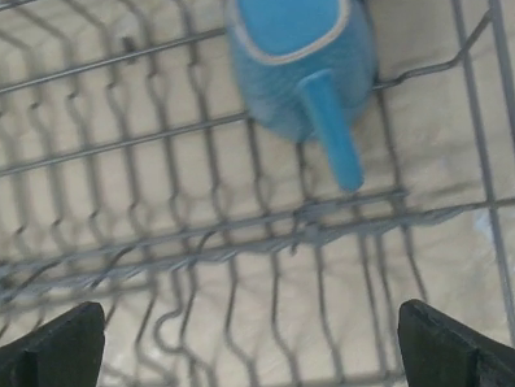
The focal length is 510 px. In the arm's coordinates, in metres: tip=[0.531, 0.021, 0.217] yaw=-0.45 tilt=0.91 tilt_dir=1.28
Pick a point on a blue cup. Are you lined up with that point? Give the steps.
Blue cup: pixel (299, 29)
Spot straight below the gripper: (312, 280)
Offset right in the picture ≈ 0.006 m (as if seen from straight overhead; perspective puts the point's pixel left of the landing spot)
Offset up in the picture ≈ 0.115 m
Picture right, in the arm's axes = (cos(yaw), sin(yaw)) = (cos(-0.45), sin(-0.45)) = (0.900, -0.435)
Picture up, in the arm's axes = (-sin(yaw), cos(yaw)) = (0.435, 0.900)
Move = offset right × picture right + offset up × picture up = 0.006 × (0.900, -0.435) + 0.115 × (0.435, 0.900) = (0.055, 0.101) m
New position = tip + move = (0.531, 0.021) + (0.055, 0.101) = (0.586, 0.122) m
Distance to move = √(0.055² + 0.101²) = 0.115 m
Lined up (within 0.02 m)? 0.115 ≥ 0.02, so no
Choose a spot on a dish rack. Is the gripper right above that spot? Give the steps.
Dish rack: pixel (47, 146)
Spot straight below the gripper: (312, 280)
Offset right in the picture ≈ -0.186 m
Offset up in the picture ≈ 0.096 m
Picture right, in the arm's axes = (cos(yaw), sin(yaw)) = (cos(-0.45), sin(-0.45)) = (0.900, -0.435)
Picture up, in the arm's axes = (-sin(yaw), cos(yaw)) = (0.435, 0.900)
Move = offset right × picture right + offset up × picture up = -0.186 × (0.900, -0.435) + 0.096 × (0.435, 0.900) = (-0.126, 0.167) m
New position = tip + move = (0.531, 0.021) + (-0.126, 0.167) = (0.405, 0.188) m
Distance to move = √((-0.126)² + 0.167²) = 0.209 m
Lined up (within 0.02 m)? 0.209 ≥ 0.02, so no
